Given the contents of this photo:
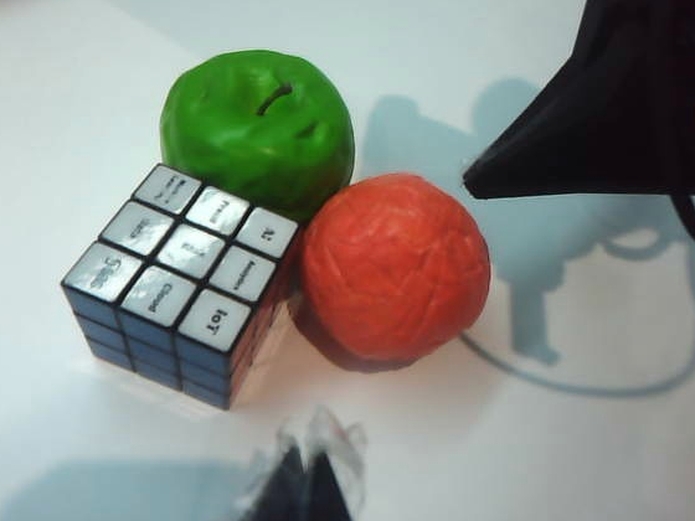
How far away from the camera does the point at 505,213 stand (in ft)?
0.976

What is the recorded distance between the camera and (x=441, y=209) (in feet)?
0.635

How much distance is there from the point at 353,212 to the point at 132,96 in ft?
0.536

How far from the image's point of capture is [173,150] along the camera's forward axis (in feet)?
0.684

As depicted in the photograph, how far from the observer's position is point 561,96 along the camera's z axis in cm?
19.2

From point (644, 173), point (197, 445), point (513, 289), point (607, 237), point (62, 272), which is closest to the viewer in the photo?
point (644, 173)

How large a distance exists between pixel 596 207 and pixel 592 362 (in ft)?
0.319

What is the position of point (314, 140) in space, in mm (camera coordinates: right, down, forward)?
(-12, -44, 207)

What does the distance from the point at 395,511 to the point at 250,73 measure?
0.570 ft

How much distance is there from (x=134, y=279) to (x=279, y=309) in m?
0.078

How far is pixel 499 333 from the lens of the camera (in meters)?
0.259

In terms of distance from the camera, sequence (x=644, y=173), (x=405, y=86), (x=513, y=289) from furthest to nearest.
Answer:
(x=405, y=86) > (x=513, y=289) > (x=644, y=173)

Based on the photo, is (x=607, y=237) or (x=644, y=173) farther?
(x=607, y=237)

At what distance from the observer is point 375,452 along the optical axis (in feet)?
0.723

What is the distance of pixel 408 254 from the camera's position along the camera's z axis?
185 mm

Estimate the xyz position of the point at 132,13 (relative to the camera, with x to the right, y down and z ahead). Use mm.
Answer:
(-123, -142, 323)

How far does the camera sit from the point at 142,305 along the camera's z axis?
0.172m

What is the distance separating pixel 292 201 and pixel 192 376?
0.071 m

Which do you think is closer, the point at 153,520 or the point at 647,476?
the point at 153,520

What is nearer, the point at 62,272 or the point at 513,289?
the point at 62,272

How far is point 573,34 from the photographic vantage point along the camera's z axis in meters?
0.401

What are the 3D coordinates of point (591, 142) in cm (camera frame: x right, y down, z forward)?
(7.9, -3.8, 18.1)

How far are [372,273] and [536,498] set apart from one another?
0.382 feet
